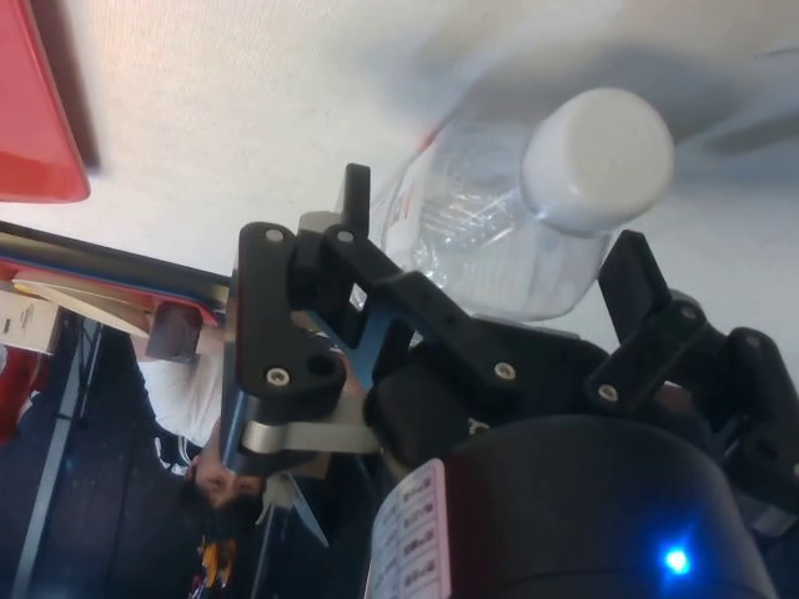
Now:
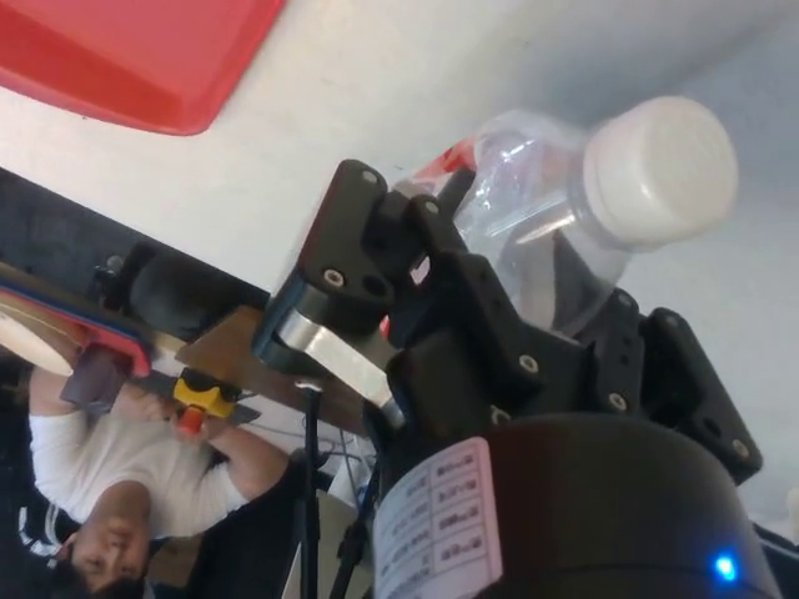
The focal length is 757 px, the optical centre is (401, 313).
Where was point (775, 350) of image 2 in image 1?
[754, 315]
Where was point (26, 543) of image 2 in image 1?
[167, 466]
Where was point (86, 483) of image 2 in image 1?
[200, 414]
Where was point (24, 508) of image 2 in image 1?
[157, 438]
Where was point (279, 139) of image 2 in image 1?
[168, 186]
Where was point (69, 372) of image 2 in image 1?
[144, 334]
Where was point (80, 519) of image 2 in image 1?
[201, 444]
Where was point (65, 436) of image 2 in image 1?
[172, 375]
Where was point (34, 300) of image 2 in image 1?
[93, 277]
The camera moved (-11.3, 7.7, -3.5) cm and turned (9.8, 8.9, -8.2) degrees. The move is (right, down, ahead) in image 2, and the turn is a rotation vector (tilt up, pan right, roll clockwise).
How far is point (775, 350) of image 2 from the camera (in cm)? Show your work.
In image 1: (754, 315)
Lens distortion: small
Without the rotation = (754, 315) rotated by (-9.8, -8.9, 8.2) degrees = (612, 482)
Shift in x = 612 − 775 = -163 px
Pixels from centre = 612 − 401 = 211 px
Depth = (focal length × move right − pixels from centre × move ahead) ÷ shift = (757 × (-11.3) − 211 × (-3.5)) ÷ (-163) = (-8554.1 − (-738.5)) ÷ (-163) = -7815.6 ÷ (-163) = 47.9 cm
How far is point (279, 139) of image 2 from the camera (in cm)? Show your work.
In image 1: (168, 186)
Lens distortion: small
Without the rotation = (168, 186) rotated by (-9.8, -8.9, 8.2) degrees = (50, 271)
Shift in x = 50 − 279 = -229 px
Pixels from centre = 50 − 401 = -351 px
Depth = (focal length × move right − pixels from centre × move ahead) ÷ shift = (757 × (-11.3) − (-351) × (-3.5)) ÷ (-229) = (-8554.1 − 1228.5) ÷ (-229) = -9782.6 ÷ (-229) = 42.7 cm
